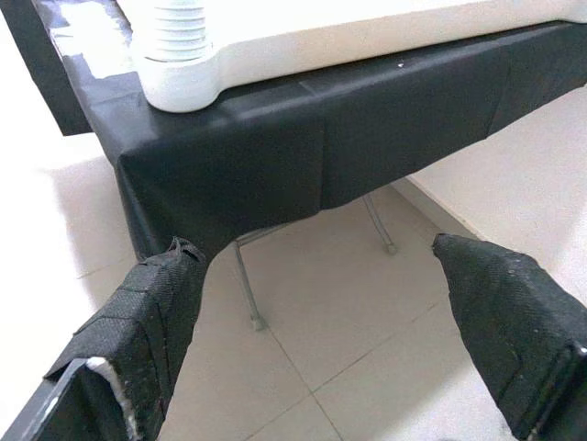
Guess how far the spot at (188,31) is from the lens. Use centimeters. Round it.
about 25 cm
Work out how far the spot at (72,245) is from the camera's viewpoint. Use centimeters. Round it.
about 98 cm
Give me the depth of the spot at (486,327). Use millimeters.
about 79 mm
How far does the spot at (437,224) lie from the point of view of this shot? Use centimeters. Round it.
about 108 cm
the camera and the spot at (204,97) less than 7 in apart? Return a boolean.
false
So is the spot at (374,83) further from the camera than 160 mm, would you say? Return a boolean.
true
